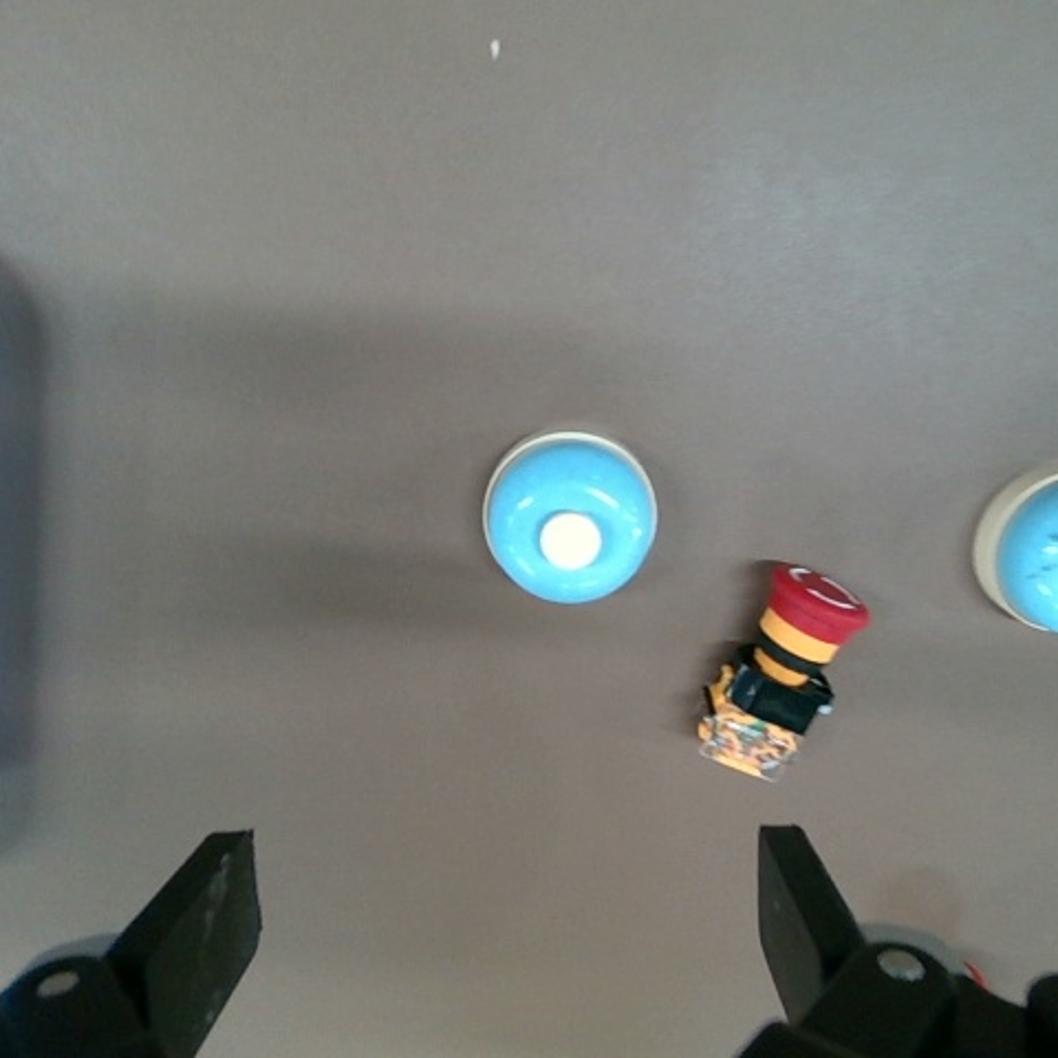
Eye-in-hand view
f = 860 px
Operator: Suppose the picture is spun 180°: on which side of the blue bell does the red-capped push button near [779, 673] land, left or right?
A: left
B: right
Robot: A
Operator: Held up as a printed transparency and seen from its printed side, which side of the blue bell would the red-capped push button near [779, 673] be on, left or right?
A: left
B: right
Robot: B
